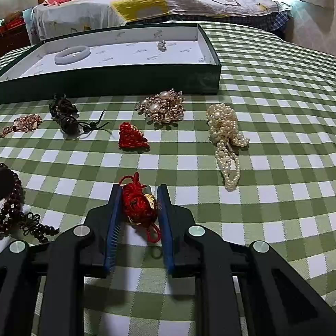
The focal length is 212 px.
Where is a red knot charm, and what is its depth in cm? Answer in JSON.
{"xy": [140, 204], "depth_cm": 11.0}
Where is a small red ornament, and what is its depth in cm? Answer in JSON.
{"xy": [133, 137], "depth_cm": 16.5}
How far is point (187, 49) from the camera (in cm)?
32.6
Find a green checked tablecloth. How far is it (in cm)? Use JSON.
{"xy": [293, 198], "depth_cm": 11.4}
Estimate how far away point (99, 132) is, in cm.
19.0
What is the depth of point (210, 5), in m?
0.761
